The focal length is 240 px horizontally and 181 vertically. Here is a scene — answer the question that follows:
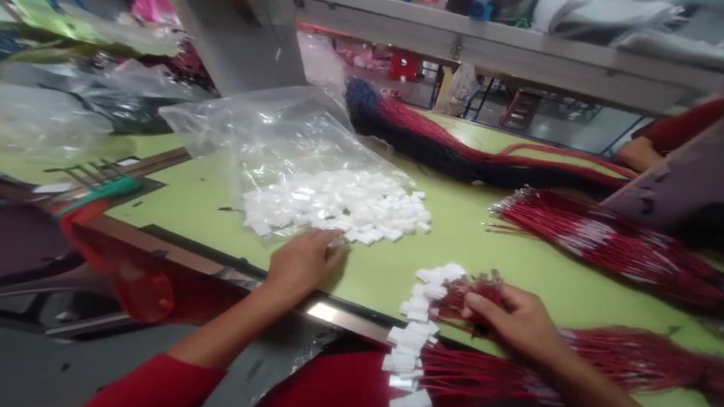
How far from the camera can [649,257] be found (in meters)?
0.290

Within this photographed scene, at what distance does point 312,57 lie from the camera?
0.755 m

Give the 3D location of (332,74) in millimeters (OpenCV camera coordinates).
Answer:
(-70, -498, 800)

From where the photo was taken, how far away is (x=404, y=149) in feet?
2.187

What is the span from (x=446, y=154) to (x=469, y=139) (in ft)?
0.717

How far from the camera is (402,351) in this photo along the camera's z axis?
246 millimetres

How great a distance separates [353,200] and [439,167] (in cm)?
27.5

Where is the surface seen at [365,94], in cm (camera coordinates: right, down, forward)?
(2.8, -51.1, 92.9)

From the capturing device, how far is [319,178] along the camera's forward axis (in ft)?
1.659

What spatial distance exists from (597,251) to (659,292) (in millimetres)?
133

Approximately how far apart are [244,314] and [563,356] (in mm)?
333

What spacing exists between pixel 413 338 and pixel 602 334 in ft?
0.879

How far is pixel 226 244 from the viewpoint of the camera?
44.6 centimetres

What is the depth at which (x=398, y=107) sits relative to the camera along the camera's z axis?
0.919 m

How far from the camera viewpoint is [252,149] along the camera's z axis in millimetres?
481

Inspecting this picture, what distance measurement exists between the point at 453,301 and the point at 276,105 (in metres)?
0.520

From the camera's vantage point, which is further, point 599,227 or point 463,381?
point 599,227

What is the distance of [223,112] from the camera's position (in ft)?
1.448

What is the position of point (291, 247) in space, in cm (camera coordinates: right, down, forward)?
(-8.5, 7.8, 33.9)
